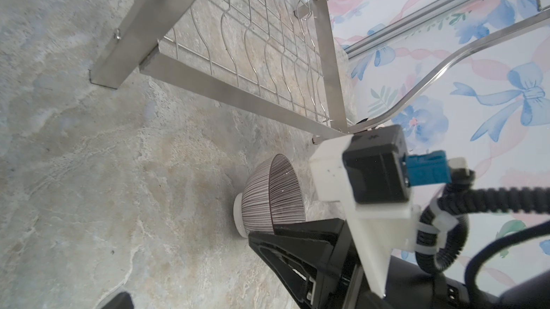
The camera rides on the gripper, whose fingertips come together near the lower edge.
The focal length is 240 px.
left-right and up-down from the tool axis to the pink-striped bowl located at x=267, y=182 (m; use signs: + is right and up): (0.019, -0.022)
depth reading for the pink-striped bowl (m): 0.222
